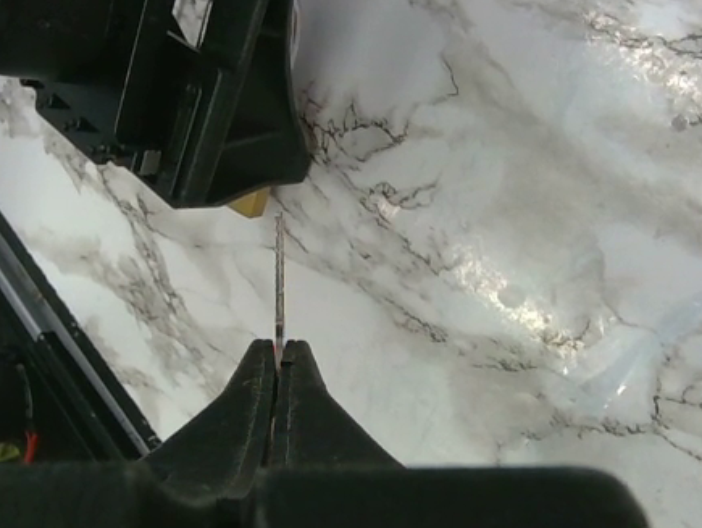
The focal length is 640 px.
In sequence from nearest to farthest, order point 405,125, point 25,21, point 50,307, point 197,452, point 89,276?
point 197,452 → point 25,21 → point 405,125 → point 89,276 → point 50,307

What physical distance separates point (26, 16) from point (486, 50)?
0.511ft

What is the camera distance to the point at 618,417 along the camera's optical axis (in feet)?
0.729

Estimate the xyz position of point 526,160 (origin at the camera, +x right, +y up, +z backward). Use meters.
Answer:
(0.063, 0.037, -0.233)

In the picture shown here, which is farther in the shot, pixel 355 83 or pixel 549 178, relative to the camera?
pixel 355 83

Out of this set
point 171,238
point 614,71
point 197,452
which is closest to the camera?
point 197,452

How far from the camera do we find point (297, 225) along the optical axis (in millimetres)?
293

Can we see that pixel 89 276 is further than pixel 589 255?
Yes

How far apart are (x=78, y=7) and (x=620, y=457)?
227mm

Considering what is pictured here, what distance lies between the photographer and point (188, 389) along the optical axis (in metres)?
0.344

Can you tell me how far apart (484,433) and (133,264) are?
0.221 meters

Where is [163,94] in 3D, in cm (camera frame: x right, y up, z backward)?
(-6.2, 5.6, -20.8)

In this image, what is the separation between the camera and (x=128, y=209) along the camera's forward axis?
360 millimetres

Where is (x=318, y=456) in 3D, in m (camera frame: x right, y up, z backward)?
(-0.004, -0.025, -0.081)

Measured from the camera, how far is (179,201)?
209 millimetres

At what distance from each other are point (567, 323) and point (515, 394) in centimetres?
3.4

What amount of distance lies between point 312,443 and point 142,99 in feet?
0.492

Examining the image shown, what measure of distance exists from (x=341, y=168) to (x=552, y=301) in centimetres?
10.4

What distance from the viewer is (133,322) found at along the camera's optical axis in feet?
1.200

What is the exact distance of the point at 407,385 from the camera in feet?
0.876

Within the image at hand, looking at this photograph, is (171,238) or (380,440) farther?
(171,238)

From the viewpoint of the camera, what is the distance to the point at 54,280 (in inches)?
16.15

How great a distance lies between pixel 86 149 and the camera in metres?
0.214
